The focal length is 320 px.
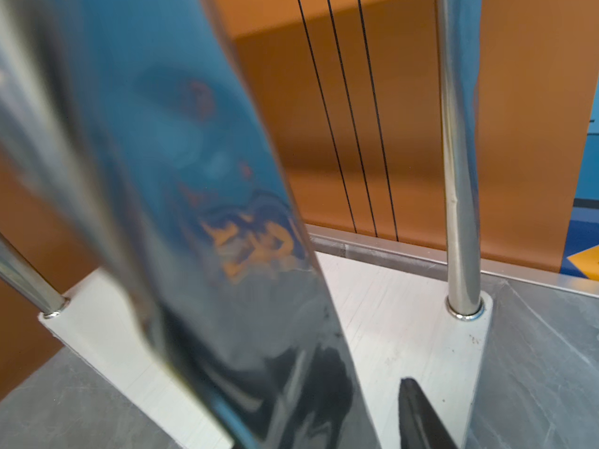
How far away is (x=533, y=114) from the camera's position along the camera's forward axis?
0.26 m

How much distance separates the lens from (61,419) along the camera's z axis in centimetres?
40.2

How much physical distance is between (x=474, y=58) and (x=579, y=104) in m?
0.17

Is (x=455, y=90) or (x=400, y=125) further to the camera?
(x=400, y=125)

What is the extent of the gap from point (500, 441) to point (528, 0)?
0.32 metres

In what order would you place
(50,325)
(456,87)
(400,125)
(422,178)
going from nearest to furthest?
(456,87)
(400,125)
(422,178)
(50,325)

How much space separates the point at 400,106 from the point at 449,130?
0.18 metres

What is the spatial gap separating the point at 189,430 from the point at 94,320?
22.0cm

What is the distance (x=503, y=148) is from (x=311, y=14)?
0.25m

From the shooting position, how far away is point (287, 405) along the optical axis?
0.455ft

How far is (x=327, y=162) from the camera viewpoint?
18.04 inches

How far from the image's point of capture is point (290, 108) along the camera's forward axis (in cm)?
44.2

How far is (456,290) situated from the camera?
0.769ft

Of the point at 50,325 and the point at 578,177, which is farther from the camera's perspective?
the point at 50,325

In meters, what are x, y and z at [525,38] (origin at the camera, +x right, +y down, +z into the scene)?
(0.187, -0.145, 0.235)

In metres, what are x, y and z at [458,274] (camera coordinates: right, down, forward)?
(0.119, 0.035, 0.224)

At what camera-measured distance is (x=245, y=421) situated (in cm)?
12.8

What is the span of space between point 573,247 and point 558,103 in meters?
0.16

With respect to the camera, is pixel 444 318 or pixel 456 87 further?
pixel 444 318

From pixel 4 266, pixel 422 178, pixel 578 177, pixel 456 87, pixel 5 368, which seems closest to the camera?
pixel 456 87

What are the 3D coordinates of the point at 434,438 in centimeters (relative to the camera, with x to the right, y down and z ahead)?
(3.0, 4.4, 6.7)

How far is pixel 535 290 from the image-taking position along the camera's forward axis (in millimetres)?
307

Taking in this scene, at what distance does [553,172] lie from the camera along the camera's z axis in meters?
0.28
